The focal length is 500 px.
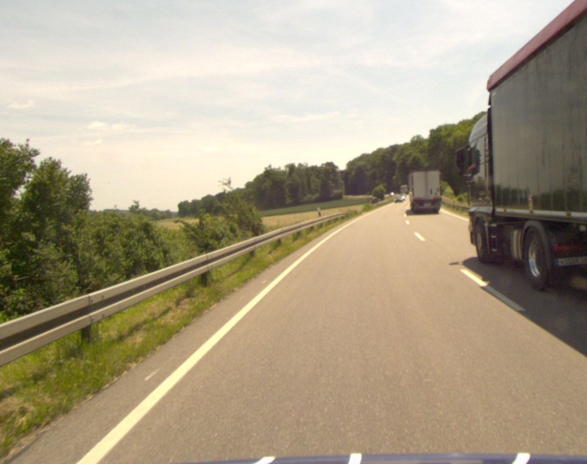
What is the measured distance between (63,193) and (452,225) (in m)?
20.3

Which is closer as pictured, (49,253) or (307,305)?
(307,305)

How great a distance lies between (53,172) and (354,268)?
8.02 metres

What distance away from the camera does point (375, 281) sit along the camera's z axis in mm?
10150

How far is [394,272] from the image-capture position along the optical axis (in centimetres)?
1117

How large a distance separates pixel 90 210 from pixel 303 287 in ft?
28.7

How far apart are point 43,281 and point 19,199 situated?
11.1ft

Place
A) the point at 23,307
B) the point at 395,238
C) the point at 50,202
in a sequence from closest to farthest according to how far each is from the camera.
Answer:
the point at 23,307 < the point at 50,202 < the point at 395,238

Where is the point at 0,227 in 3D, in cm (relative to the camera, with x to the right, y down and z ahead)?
(-658, -13, 1239)

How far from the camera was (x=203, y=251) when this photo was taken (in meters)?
24.7

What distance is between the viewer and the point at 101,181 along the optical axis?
1656 cm

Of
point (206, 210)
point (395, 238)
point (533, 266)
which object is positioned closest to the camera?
point (533, 266)

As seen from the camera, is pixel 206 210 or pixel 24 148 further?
pixel 206 210

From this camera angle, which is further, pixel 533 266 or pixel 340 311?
pixel 533 266

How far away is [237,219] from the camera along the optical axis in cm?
2661

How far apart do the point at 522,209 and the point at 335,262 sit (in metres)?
6.12

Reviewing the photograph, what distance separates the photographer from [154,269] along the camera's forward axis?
16.6 meters

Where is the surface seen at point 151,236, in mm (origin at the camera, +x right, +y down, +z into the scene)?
(-4631, 97, 17618)

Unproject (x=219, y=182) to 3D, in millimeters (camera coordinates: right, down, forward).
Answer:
(-3870, -2782, 28436)

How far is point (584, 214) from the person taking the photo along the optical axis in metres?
5.74

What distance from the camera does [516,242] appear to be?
865cm

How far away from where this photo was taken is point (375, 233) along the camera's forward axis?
78.9ft

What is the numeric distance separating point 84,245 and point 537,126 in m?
12.9
